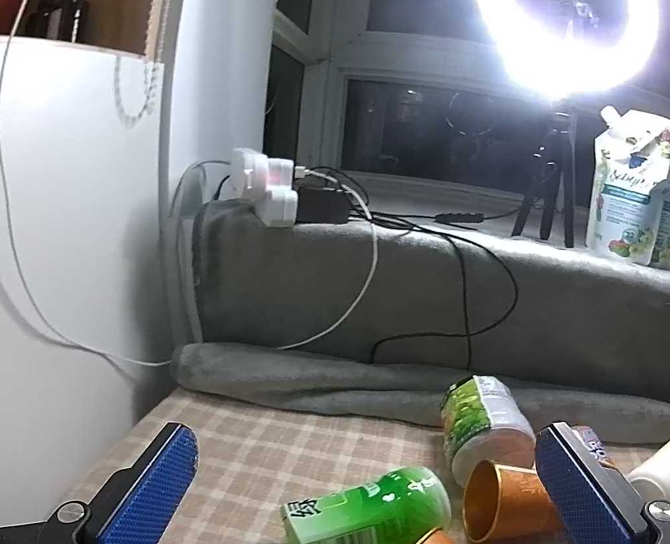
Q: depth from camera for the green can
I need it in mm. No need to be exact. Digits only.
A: 239
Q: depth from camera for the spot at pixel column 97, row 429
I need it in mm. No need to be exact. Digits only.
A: 383
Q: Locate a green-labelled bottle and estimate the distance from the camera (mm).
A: column 480, row 428, 306mm
